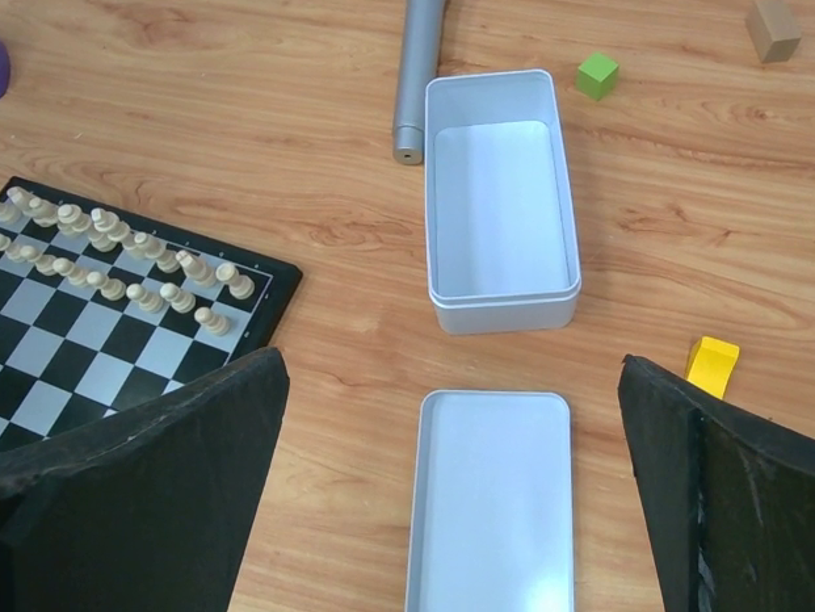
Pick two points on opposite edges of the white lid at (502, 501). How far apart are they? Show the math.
Real size ≈ 10.3 cm
Edges: (412, 501), (572, 501)
Size in the image = 572 - 412 = 160 px
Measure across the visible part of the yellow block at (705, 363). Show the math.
Real size ≈ 2.9 cm
Edges: (688, 357), (731, 373)
Size in the image = √((731 - 688)² + (373 - 357)²) = 46 px
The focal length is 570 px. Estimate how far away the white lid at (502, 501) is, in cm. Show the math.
Depth = focal length · real size / size in the image = 570 · 10.3 / 160 = 36.7 cm
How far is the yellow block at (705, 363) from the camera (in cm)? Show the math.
Depth = focal length · real size / size in the image = 570 · 2.9 / 46 = 35.9 cm
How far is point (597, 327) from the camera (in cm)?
40.8
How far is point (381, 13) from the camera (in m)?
0.551
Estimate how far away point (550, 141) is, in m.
0.473
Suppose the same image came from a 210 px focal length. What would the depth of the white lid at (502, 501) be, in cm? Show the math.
Depth = focal length · real size / size in the image = 210 · 10.3 / 160 = 13.5 cm
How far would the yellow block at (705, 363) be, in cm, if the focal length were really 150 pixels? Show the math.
Depth = focal length · real size / size in the image = 150 · 2.9 / 46 = 9.5 cm
